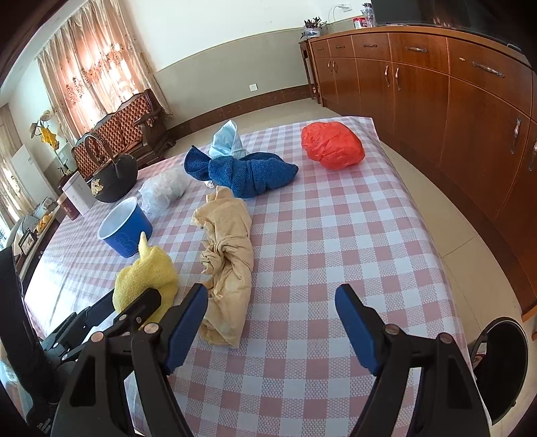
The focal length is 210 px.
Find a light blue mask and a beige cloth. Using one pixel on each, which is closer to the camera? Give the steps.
Light blue mask: at (227, 140), depth ~ 25.8 cm
Beige cloth: at (228, 255), depth ~ 16.3 cm
Depths: 16.3 < 25.8
Answer: beige cloth
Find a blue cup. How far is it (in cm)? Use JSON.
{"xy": [126, 232], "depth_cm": 22.0}
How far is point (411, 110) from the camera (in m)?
0.707
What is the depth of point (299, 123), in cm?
39.1
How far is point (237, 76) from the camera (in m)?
1.890
